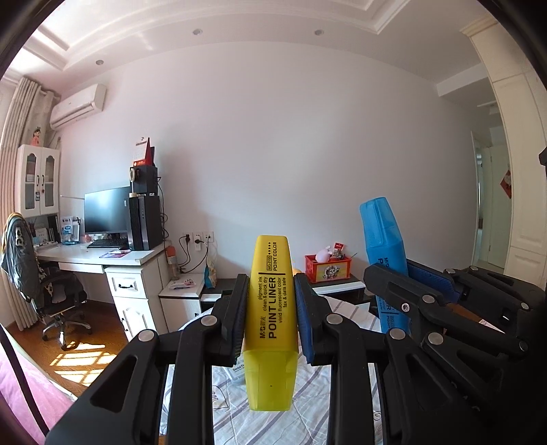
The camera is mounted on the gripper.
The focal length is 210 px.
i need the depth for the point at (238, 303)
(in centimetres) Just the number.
8.9
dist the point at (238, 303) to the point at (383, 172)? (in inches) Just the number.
80.1
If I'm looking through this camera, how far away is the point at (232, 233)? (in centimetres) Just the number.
163.6
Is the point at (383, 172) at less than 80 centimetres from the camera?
No.
